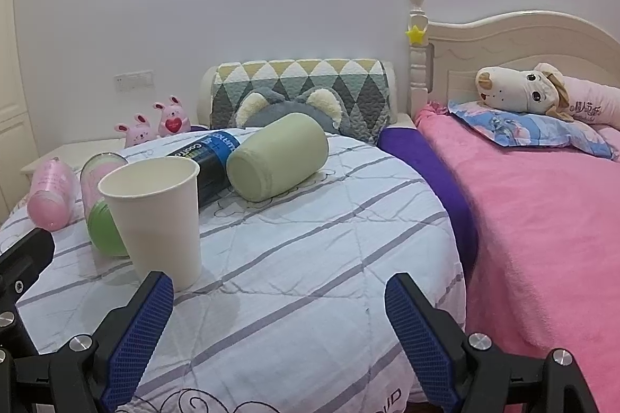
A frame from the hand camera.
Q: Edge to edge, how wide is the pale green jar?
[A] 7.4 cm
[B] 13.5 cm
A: A
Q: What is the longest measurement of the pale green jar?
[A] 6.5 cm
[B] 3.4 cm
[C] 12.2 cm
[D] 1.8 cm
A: C
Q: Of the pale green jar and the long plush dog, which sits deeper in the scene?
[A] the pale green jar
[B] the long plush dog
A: B
